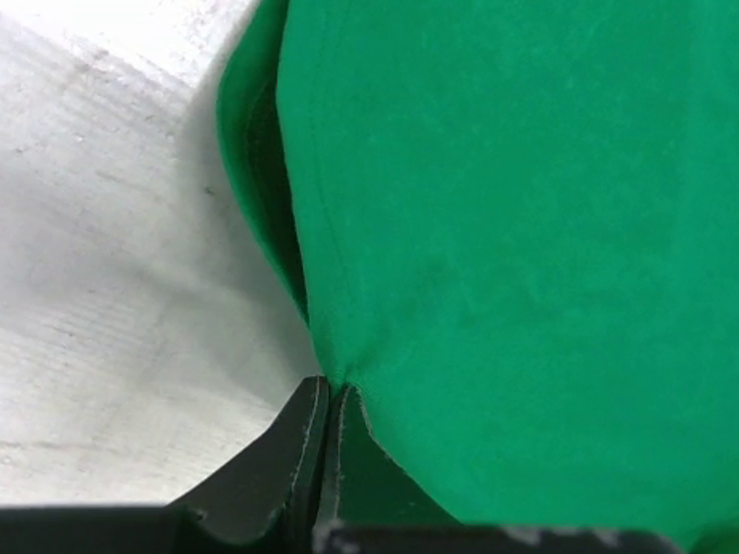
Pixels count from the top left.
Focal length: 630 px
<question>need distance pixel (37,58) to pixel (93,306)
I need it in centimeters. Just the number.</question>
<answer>7.0</answer>
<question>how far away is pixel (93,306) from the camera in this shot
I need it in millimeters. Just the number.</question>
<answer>188</answer>
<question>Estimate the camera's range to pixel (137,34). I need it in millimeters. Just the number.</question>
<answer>172</answer>
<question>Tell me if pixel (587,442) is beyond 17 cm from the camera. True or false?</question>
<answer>true</answer>
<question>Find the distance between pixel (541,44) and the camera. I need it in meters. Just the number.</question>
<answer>0.235</answer>
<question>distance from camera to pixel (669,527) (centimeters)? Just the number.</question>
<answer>41.5</answer>
